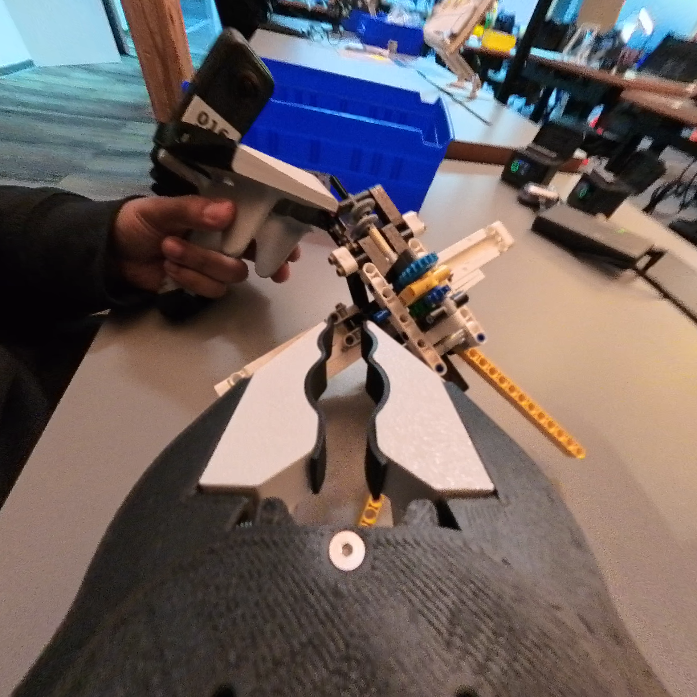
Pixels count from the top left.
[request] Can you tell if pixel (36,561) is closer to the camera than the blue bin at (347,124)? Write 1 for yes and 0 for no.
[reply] 1
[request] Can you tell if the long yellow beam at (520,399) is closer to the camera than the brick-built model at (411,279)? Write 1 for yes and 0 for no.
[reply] 0
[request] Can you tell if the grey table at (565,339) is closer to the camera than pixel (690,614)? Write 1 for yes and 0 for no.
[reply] 0
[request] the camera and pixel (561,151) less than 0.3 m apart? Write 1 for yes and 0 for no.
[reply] 0
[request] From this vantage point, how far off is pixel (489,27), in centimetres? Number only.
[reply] 322.6
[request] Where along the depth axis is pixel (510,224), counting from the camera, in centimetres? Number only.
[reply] 42.4
